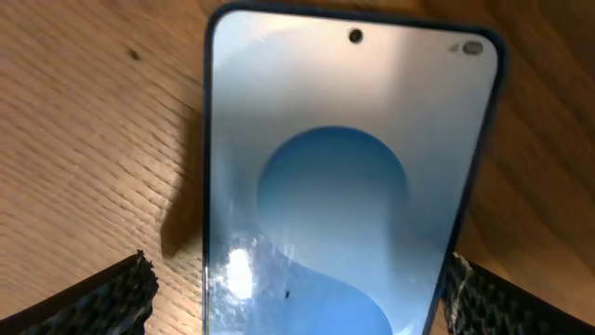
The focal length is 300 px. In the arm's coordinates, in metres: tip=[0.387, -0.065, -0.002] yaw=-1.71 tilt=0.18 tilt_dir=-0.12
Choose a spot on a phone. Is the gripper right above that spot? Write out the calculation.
Phone: at (350, 98)
Going straight down, the gripper lands at: (296, 268)
Offset right in the image: about 0.015 m
Offset up in the image: about 0.054 m
Image right, in the arm's axes = (cos(yaw), sin(yaw)) = (cos(-1.71), sin(-1.71)) = (-0.139, -0.990)
Image up, in the arm's axes = (-sin(yaw), cos(yaw)) = (0.990, -0.139)
Move = offset right * image right + offset up * image up = 0.015 * (-0.139, -0.990) + 0.054 * (0.990, -0.139) = (0.051, -0.022) m
New position = tip + move = (0.387, -0.065) + (0.051, -0.022) = (0.438, -0.087) m
Length of the move = sqrt(0.051^2 + (-0.022)^2) = 0.056 m
Lined up (within 0.02 m)? 0.056 >= 0.02, so no
